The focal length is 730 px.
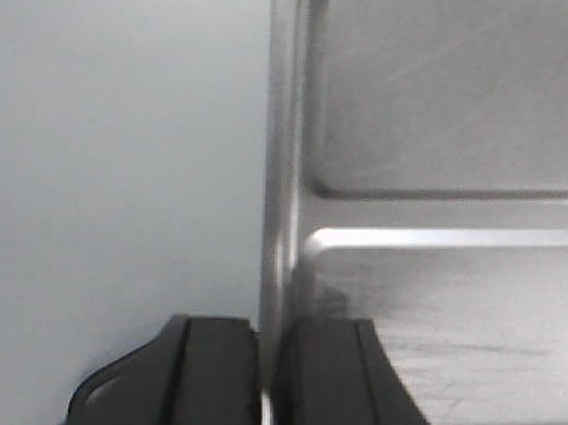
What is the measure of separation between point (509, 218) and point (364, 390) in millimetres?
58

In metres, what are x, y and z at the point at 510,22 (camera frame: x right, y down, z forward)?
(0.040, -0.034, 0.131)

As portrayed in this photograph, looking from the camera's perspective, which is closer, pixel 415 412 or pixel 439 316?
pixel 415 412

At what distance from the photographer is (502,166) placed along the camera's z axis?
136 millimetres

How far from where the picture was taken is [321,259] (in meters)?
0.135

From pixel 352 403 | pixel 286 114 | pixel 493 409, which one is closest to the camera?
pixel 352 403

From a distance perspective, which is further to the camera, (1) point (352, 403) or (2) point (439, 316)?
(2) point (439, 316)

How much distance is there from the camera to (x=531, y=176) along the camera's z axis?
0.137 meters

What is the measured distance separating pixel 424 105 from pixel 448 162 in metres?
0.011

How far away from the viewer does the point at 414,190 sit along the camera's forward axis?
135 millimetres

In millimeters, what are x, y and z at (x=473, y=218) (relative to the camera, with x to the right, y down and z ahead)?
(35, 1, 137)

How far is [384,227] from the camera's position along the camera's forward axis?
136 mm

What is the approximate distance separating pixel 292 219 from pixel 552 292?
0.170ft

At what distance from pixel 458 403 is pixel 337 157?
5.8 cm

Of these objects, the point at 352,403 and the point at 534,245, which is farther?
the point at 534,245

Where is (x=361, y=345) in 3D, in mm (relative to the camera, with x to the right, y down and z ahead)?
(11, 19, 107)

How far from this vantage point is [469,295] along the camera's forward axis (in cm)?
14.0

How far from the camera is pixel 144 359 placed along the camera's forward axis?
4.02 inches

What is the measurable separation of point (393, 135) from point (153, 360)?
6.1cm

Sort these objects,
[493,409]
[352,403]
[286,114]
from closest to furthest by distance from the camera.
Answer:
[352,403]
[286,114]
[493,409]

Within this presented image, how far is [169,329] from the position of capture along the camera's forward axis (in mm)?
113

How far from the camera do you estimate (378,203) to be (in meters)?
0.135
